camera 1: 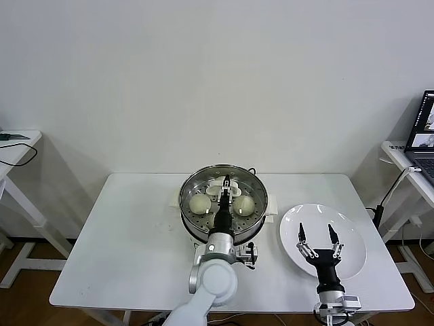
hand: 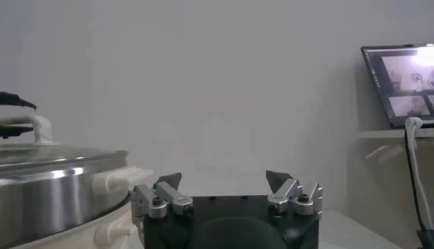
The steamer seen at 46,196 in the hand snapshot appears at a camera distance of 221 millimetres.
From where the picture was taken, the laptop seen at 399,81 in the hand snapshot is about 609 millimetres away.
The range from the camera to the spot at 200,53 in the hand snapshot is 648 millimetres.
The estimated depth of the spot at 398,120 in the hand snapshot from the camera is 565 millimetres.
